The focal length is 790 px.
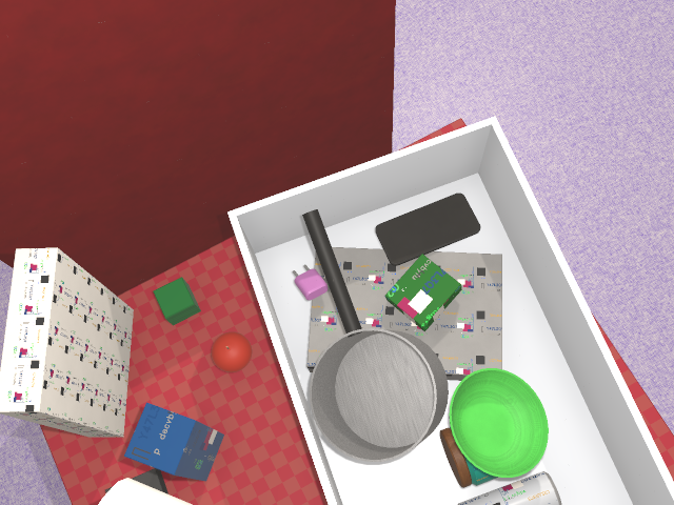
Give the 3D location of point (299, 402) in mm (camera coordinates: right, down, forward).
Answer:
(-48, 191, 1008)

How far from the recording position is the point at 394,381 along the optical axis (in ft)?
3.618

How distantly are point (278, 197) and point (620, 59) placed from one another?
1454 millimetres

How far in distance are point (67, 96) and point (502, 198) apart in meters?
0.657

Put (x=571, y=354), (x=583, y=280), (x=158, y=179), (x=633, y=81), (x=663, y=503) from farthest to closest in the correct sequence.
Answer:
(x=633, y=81), (x=583, y=280), (x=158, y=179), (x=571, y=354), (x=663, y=503)

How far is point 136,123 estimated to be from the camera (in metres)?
1.295

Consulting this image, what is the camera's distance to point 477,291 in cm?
115.8

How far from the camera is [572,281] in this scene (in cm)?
103.8

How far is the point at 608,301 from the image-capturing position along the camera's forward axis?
1.969 meters

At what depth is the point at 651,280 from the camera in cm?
198.0

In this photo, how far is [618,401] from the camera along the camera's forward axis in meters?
1.012

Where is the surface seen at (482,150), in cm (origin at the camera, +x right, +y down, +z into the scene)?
(22.0, -15.3, 119.6)

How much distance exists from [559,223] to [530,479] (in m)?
1.079

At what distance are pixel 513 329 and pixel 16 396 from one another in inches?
27.36

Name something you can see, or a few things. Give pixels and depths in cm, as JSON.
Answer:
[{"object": "cube", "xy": [177, 301], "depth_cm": 118.7}, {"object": "phone", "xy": [427, 228], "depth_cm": 118.8}, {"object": "box", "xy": [64, 347], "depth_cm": 96.2}, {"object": "bowl", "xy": [498, 423], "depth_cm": 105.5}]

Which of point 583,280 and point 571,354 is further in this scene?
point 583,280

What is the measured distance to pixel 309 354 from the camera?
114.3cm

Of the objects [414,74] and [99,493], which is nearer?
[99,493]
